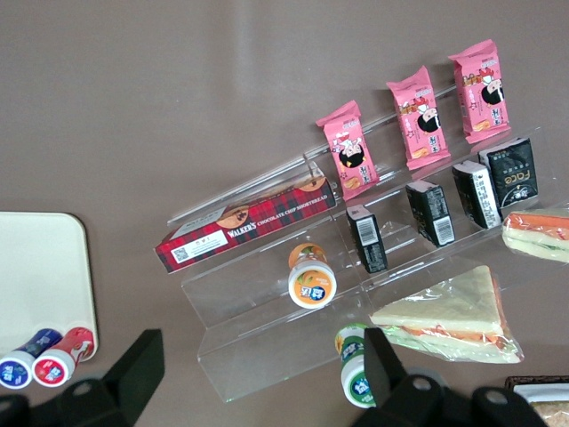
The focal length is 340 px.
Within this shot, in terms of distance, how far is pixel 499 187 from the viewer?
0.416 m

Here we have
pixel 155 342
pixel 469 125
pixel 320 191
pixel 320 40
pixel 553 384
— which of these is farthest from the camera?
pixel 553 384

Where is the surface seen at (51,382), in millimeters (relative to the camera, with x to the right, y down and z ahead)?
(-362, 258, 517)

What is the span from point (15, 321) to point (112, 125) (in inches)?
15.17

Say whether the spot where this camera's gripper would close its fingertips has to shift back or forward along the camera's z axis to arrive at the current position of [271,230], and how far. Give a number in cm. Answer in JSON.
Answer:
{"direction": "forward", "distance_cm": 28.3}

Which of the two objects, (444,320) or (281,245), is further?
(281,245)

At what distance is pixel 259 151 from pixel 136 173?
194 millimetres

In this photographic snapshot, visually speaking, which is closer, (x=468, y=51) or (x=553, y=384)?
(x=468, y=51)

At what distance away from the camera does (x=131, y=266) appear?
1.855ft

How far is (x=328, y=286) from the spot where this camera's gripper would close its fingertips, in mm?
244

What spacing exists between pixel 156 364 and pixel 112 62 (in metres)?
0.498

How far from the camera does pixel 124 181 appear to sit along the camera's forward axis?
533mm

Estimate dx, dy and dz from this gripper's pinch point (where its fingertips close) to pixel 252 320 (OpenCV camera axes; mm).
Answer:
(-42, 98, 329)

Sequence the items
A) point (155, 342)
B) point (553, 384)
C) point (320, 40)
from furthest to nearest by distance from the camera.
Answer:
1. point (553, 384)
2. point (320, 40)
3. point (155, 342)

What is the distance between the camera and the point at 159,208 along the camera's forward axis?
543 millimetres

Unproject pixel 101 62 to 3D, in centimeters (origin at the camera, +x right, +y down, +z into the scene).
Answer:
(-27.1, -21.9, 49.2)

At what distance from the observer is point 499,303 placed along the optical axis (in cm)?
34.8

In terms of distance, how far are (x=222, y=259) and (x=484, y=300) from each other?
365mm

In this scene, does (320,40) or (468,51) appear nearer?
(468,51)

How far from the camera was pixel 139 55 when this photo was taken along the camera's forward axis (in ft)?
1.610

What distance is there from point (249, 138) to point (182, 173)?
117 millimetres

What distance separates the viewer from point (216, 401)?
630 mm

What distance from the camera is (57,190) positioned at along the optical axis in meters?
0.535

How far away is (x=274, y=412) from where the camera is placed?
2.087 feet

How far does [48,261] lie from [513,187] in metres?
0.695

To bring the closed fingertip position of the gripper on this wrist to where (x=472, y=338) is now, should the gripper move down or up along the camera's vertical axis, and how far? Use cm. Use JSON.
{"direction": "down", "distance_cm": 6.8}

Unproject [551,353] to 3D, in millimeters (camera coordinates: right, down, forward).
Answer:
(473, 251, 610)
